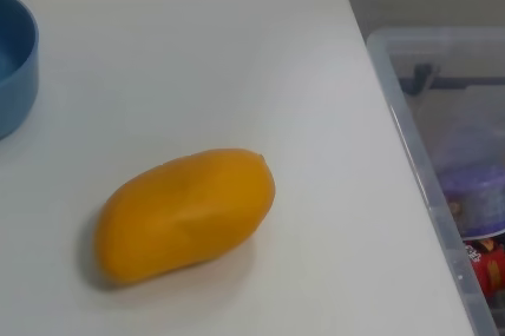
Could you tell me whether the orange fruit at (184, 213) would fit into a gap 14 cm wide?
yes
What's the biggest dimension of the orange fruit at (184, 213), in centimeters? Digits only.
11.4
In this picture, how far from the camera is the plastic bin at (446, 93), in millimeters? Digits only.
623
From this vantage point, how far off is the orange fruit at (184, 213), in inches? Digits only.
15.7
